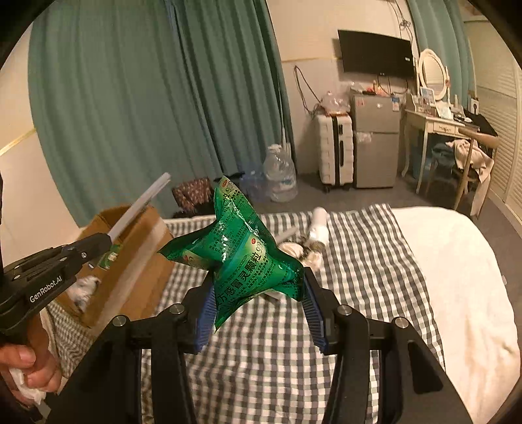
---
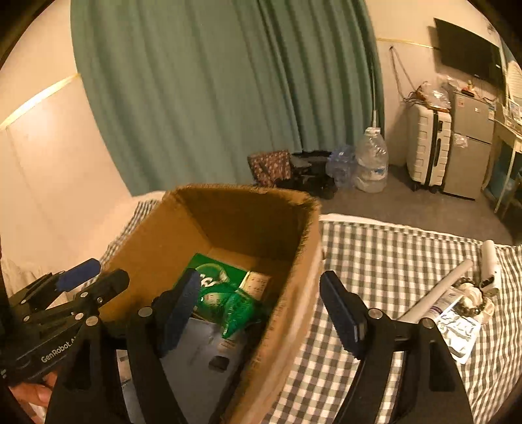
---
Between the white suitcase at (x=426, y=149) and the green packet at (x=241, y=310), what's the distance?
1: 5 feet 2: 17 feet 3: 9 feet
1

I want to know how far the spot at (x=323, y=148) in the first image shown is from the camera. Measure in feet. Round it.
5 feet

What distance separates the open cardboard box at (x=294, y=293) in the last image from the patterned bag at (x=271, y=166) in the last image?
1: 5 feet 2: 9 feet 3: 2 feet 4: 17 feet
1

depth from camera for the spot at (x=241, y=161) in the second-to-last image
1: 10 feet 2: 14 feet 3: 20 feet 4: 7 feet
4

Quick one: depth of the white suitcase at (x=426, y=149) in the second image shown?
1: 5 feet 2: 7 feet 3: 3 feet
3

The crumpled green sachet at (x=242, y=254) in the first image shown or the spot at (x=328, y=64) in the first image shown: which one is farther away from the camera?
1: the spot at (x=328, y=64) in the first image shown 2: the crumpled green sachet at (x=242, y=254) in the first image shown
1

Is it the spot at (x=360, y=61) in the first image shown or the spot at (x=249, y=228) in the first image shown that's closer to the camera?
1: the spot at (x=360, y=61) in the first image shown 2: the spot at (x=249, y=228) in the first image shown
2

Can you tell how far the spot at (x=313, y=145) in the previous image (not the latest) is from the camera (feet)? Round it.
6 feet

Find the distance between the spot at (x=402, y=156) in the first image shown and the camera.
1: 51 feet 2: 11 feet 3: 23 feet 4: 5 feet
4

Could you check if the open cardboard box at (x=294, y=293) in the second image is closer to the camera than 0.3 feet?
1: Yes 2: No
2

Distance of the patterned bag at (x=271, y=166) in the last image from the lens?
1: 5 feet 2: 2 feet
1

